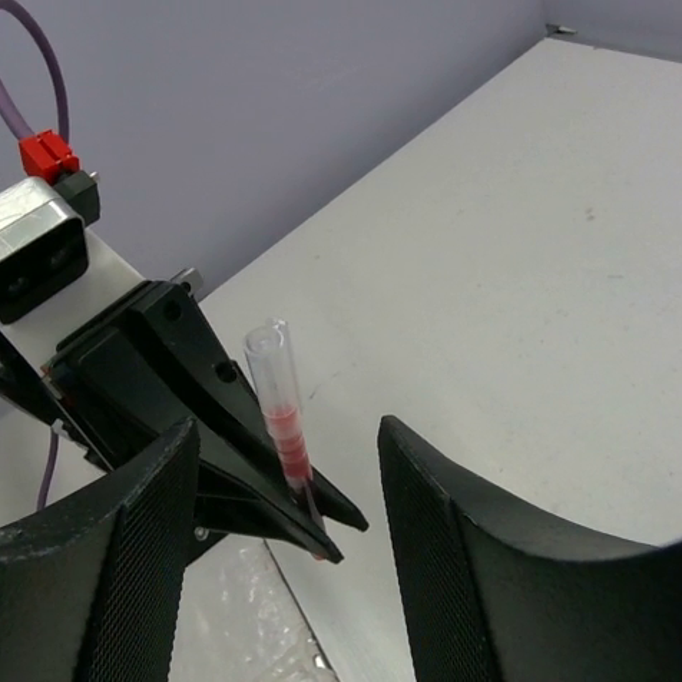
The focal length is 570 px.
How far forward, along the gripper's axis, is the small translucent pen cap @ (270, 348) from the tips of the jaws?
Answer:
14 millimeters
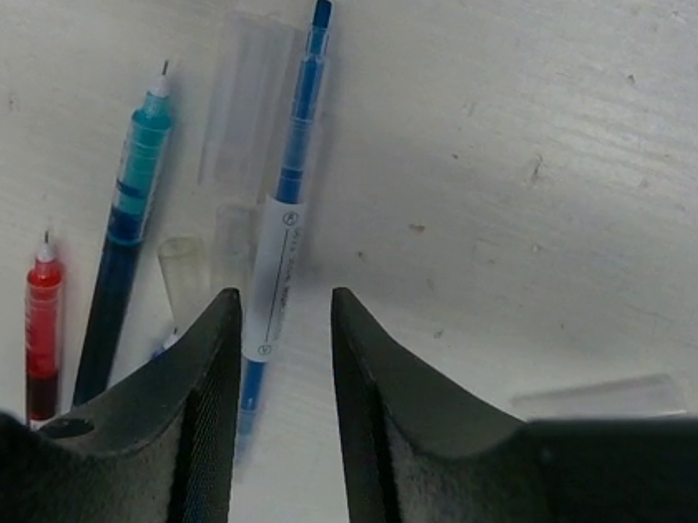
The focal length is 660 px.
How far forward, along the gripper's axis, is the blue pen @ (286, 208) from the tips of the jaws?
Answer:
17 millimeters
